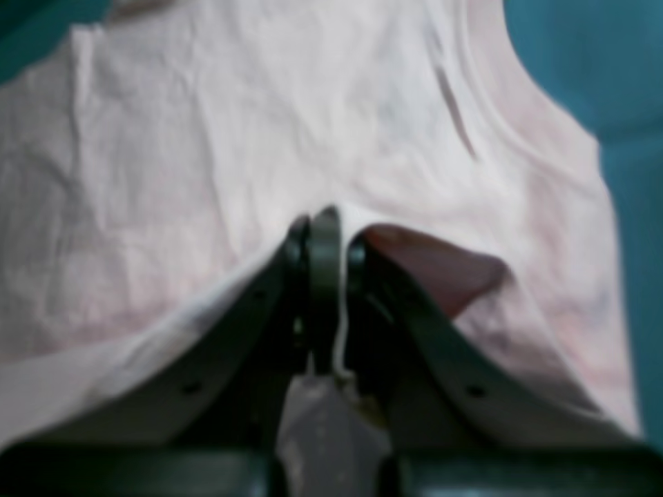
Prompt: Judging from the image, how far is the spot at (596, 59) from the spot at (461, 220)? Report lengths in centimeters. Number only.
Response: 12.5

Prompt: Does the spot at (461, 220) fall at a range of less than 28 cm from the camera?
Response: Yep.

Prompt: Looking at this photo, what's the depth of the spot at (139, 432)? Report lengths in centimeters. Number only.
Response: 4.8

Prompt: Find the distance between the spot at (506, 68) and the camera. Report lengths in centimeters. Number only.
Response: 23.4

